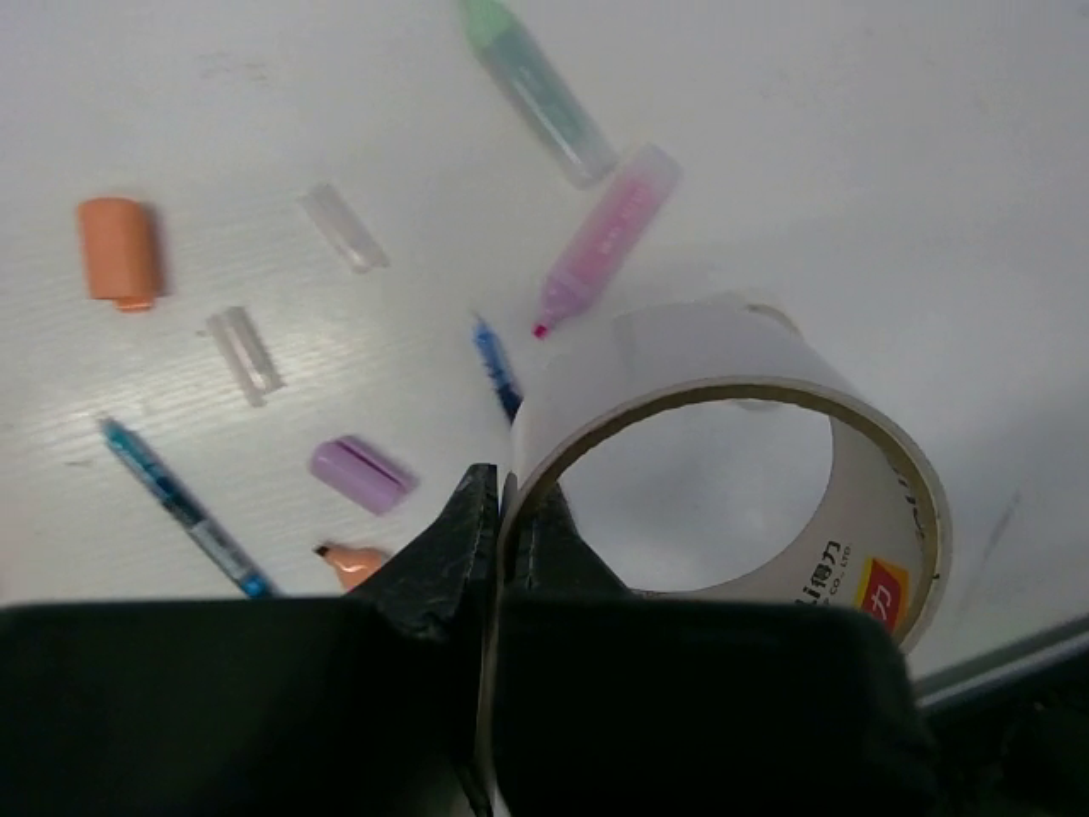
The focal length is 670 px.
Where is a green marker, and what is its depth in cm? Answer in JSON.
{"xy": [501, 41], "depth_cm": 29.2}
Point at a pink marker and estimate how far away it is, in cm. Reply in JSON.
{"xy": [644, 182], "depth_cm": 31.2}
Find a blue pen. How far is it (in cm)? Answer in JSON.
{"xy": [138, 458], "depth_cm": 28.6}
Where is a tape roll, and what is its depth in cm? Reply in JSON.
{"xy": [872, 552], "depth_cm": 14.7}
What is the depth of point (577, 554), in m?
0.097
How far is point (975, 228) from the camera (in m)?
0.351
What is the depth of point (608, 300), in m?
0.320
